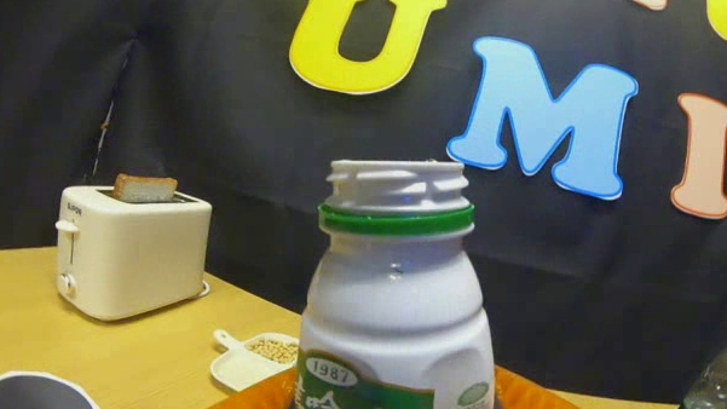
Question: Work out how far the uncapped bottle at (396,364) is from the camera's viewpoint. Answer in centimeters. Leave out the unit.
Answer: 8.3

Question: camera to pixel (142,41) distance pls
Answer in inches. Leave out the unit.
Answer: 40.2

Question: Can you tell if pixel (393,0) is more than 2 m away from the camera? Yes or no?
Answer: no

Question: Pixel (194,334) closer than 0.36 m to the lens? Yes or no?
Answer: no

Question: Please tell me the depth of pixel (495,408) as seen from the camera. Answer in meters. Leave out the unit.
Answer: 0.103

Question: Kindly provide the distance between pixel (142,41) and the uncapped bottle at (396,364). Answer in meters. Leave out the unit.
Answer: 1.342

